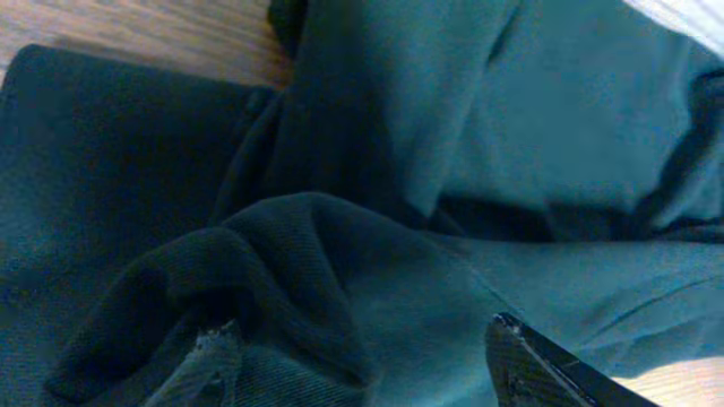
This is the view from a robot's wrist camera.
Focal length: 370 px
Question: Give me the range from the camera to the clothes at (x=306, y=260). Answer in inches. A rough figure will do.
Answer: 4

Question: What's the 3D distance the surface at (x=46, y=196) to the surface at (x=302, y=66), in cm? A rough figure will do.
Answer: 9

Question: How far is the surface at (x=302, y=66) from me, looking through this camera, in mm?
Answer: 134

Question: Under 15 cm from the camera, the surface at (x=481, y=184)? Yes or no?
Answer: no

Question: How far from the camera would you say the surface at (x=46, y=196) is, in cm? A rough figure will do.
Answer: 11

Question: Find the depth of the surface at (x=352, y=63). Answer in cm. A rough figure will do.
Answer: 14

